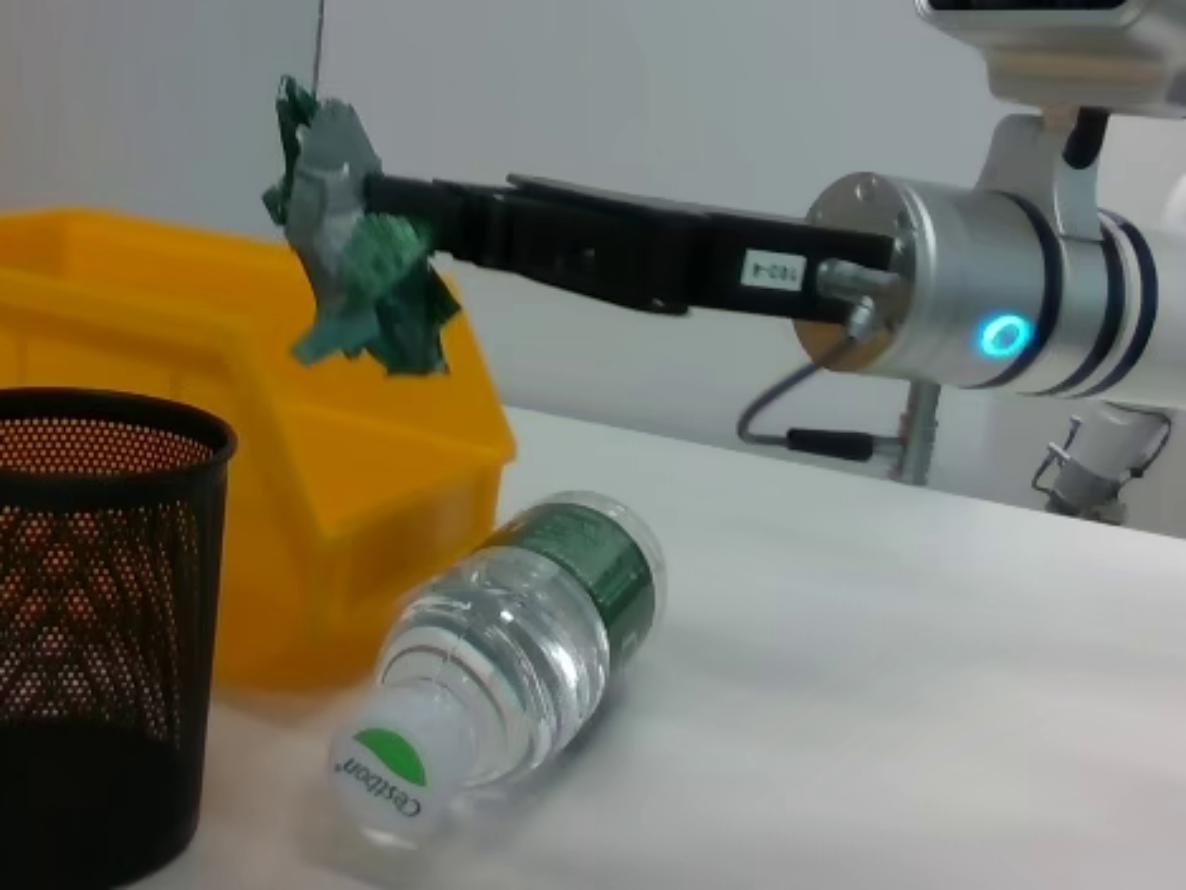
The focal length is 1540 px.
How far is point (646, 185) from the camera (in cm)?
85.7
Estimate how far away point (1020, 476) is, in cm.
236.1
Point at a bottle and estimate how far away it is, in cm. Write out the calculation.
Pixel: (496, 688)
Edge pixels: (431, 581), (560, 756)
Size in pixels = √((560 - 431)² + (756 - 581)²) = 217 px
True size ≈ 6.0 cm
Distance = focal length · true size / size in pixels = 1540 · 6.0 / 217 = 42.6 cm
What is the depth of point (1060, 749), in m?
0.509
